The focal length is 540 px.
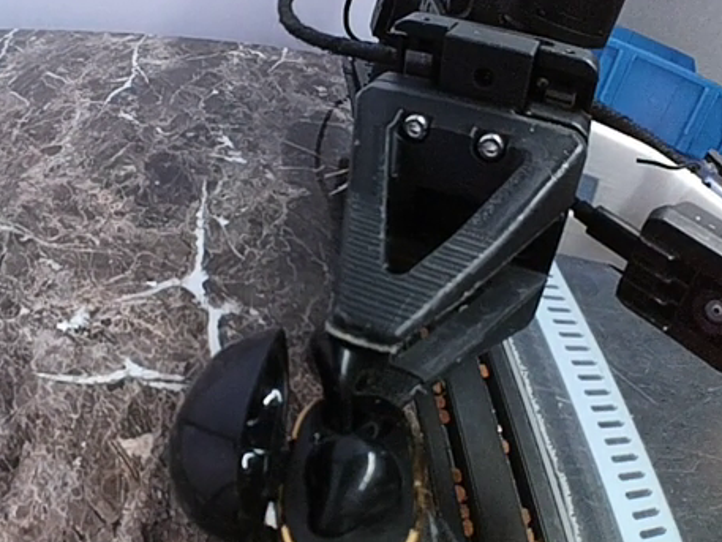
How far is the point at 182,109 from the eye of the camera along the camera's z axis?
1.411 ft

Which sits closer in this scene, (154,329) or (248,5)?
(154,329)

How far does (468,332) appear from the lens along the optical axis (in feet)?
0.473

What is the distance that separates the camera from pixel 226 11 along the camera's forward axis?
62.9 cm

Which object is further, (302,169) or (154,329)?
(302,169)

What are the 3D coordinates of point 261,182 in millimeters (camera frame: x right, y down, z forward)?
(-69, -62, 372)

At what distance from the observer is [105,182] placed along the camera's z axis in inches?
13.13

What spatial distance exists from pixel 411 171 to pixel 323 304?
0.157 m

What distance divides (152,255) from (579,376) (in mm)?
252

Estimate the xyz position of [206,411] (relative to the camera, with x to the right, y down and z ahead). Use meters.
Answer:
(-0.024, 0.022, 0.081)

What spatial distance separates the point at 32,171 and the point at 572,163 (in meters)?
0.345

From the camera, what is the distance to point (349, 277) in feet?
0.369

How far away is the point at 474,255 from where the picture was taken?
4.57 inches

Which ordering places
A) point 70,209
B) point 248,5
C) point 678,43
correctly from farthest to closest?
point 678,43
point 248,5
point 70,209

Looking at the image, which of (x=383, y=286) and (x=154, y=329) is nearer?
(x=383, y=286)

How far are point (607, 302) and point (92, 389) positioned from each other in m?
0.320

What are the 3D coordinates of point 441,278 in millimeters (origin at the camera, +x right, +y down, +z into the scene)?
(17, 2, 113)

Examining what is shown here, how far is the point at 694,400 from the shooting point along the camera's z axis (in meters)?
0.292

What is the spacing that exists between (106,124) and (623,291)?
0.389 m

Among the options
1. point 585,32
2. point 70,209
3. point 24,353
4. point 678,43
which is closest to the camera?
point 585,32

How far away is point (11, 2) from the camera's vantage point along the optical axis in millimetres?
565

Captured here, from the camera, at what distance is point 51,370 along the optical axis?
0.719ft

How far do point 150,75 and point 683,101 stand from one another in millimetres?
647
